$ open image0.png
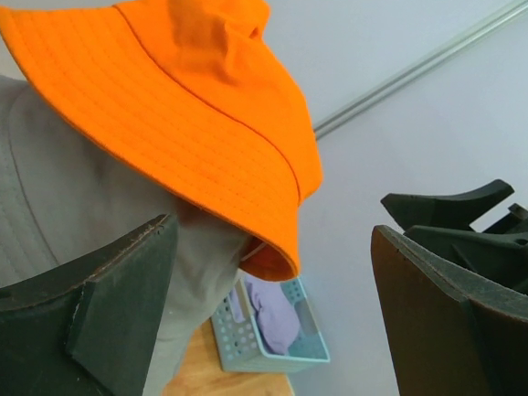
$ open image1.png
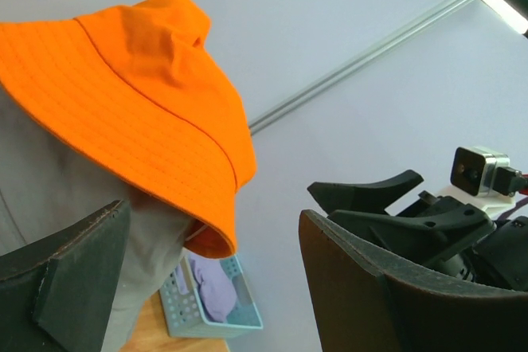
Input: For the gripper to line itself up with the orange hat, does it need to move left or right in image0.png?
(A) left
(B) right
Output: (A) left
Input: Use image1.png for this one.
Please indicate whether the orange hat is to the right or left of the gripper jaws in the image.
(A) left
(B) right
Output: (A) left
